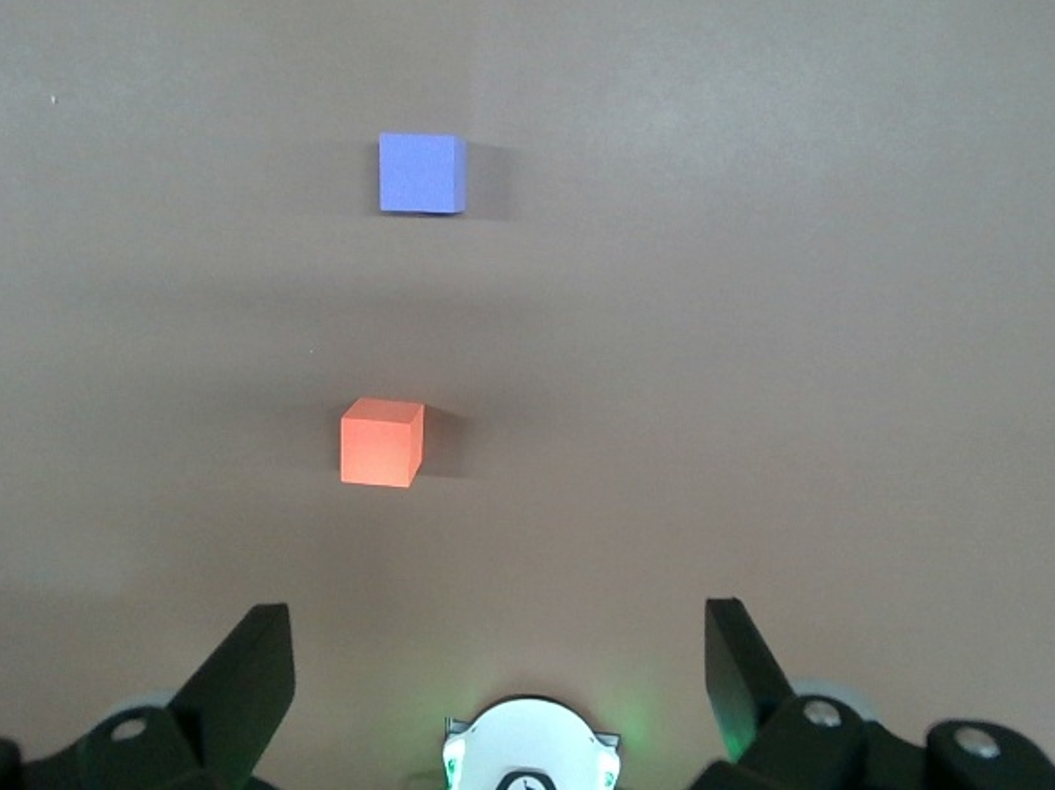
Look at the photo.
For the blue block at x=422, y=164, the width is 6.6 centimetres.
In the real scene, the orange block at x=382, y=431 and the blue block at x=422, y=164 are separated by 23.0 centimetres, point to point.
